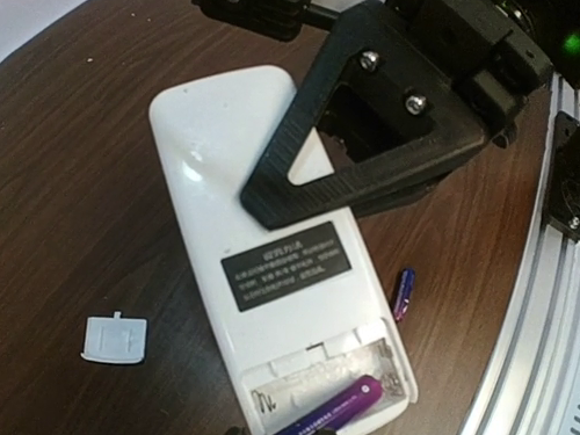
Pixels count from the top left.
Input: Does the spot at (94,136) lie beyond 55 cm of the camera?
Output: no
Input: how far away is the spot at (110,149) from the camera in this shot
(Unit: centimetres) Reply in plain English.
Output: Along the camera's viewing axis, the spot at (110,149) is 35.5 cm out.
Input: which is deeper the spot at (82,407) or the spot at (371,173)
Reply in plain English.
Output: Between the spot at (82,407) and the spot at (371,173), the more distant from the lens is the spot at (82,407).
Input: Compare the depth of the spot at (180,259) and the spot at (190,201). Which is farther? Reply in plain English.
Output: Checking the spot at (180,259) against the spot at (190,201), the farther from the camera turns out to be the spot at (180,259).
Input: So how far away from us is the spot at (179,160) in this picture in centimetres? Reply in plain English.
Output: Along the camera's viewing axis, the spot at (179,160) is 12.0 cm out.
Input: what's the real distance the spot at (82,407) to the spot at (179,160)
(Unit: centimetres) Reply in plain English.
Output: The real-world distance between the spot at (82,407) and the spot at (179,160) is approximately 22.4 cm.
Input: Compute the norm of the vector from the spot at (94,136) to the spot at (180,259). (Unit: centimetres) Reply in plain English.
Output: The spot at (94,136) and the spot at (180,259) are 17.6 cm apart.
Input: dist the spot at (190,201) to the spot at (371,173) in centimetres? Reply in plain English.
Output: The estimated distance from the spot at (371,173) to the spot at (190,201) is 5.5 cm.
